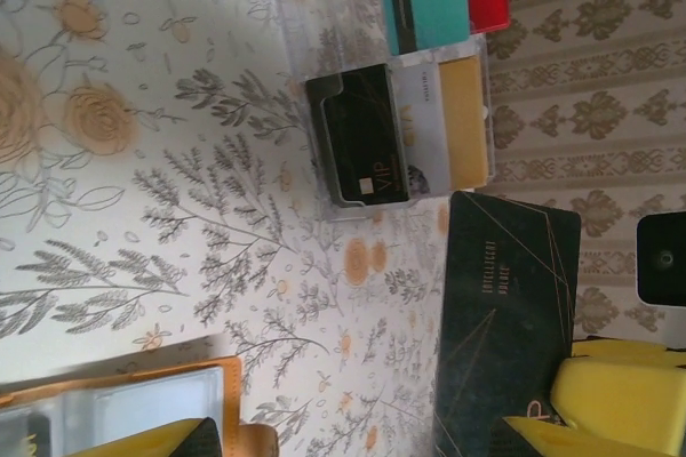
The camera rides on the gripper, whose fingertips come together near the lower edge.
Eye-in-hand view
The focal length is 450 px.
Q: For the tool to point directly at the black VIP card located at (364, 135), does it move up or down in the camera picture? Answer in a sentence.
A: From the wrist cam's viewpoint, getting the tool on the black VIP card located at (364, 135) means going up.
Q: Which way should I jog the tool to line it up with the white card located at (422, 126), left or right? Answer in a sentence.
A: To grasp the white card located at (422, 126), the jaws have to slide right.
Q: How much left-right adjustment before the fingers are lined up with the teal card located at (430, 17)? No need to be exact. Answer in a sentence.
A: To line the gripper up with the teal card located at (430, 17), it needs to move 5 centimetres to the right.
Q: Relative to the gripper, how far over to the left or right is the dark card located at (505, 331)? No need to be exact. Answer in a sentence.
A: For the fingers to line up with the dark card located at (505, 331), the hand should shift 4 centimetres to the right.
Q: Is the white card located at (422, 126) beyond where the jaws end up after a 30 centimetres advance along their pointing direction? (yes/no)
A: no
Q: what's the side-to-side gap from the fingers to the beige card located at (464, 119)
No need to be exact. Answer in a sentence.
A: To line the gripper up with the beige card located at (464, 119), it needs to move 8 centimetres to the right.
